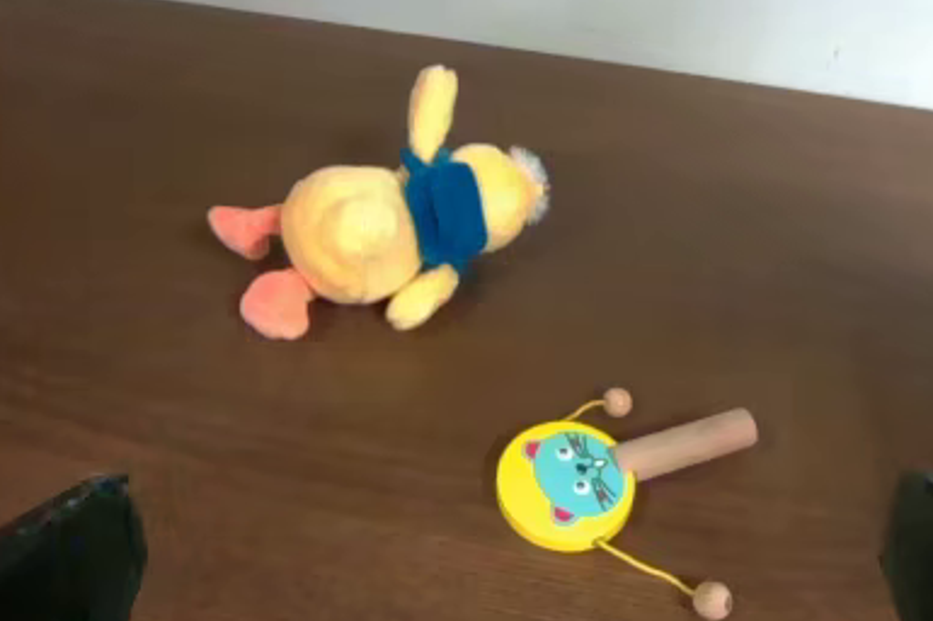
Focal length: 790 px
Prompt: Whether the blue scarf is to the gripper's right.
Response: No

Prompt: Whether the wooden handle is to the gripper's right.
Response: Yes

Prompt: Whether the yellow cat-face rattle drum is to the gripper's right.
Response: Yes

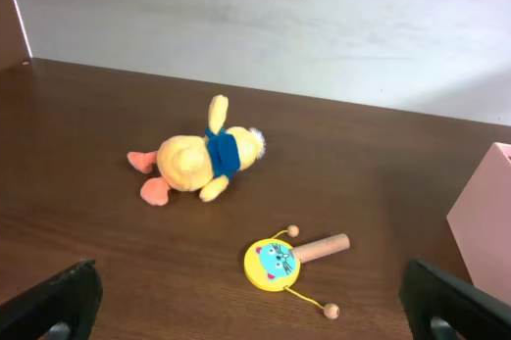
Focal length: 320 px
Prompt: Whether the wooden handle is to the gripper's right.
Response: Yes

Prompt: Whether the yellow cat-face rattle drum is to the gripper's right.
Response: Yes

